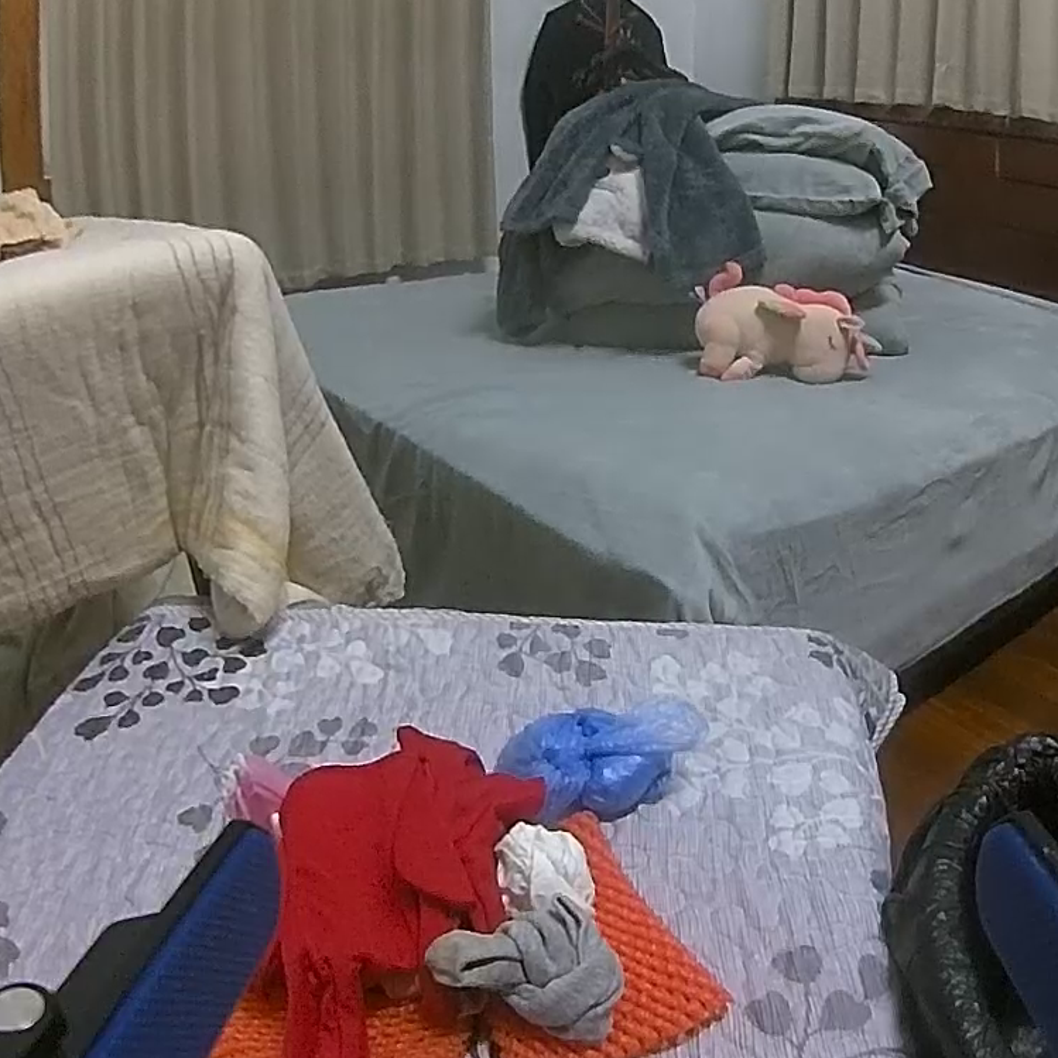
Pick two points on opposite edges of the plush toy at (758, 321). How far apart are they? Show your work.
Real span ~ 27.9 cm
Endpoints: (695, 319), (860, 325)
Span in pixels = sqrt((860 - 695)**2 + (325 - 319)**2) = 165 px
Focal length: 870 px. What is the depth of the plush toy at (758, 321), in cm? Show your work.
Depth = focal length * real span / span in pixels = 870 * 27.9 / 165 = 147.1 cm
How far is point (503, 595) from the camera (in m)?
1.108
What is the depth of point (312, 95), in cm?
222.4
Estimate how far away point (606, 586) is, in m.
0.918
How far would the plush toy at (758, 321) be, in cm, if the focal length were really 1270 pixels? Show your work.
Depth = focal length * real span / span in pixels = 1270 * 27.9 / 165 = 214.7 cm
